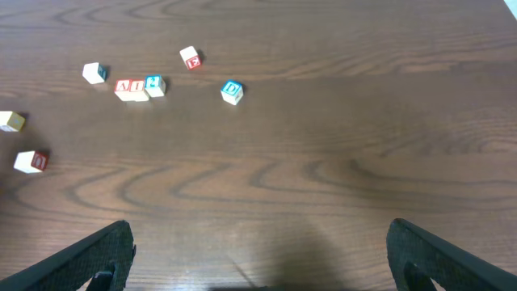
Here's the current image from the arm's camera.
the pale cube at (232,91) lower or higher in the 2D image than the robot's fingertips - Higher
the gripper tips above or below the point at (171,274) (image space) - Above
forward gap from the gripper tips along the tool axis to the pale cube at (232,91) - 16.3 inches
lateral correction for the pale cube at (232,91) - Left
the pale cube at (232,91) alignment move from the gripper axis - 1.9 inches left; 1.7 inches down
